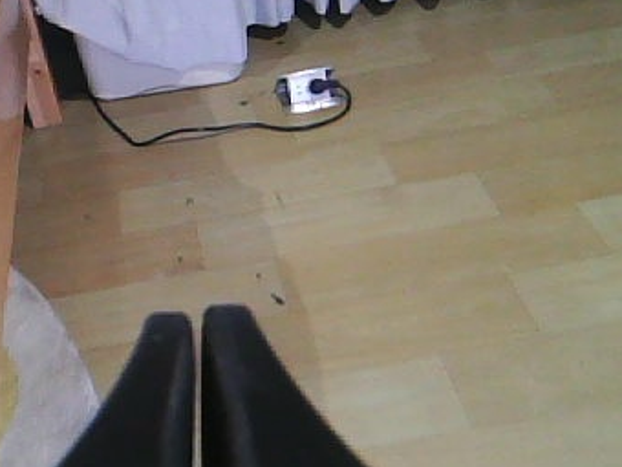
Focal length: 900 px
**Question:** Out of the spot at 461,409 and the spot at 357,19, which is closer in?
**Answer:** the spot at 461,409

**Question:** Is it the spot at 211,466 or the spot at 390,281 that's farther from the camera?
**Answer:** the spot at 390,281

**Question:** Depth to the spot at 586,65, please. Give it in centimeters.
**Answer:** 186 cm

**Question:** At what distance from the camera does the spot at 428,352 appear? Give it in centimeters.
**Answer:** 133 cm

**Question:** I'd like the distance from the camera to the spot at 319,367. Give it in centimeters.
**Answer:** 132 cm

